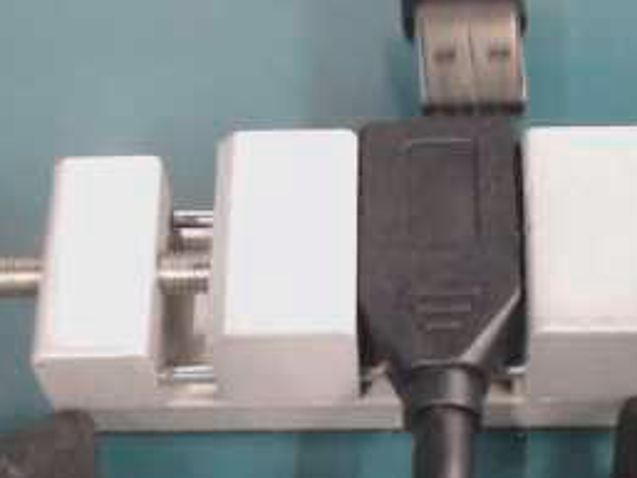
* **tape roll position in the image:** not visible
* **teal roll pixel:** teal roll not found
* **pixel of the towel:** no towel in view
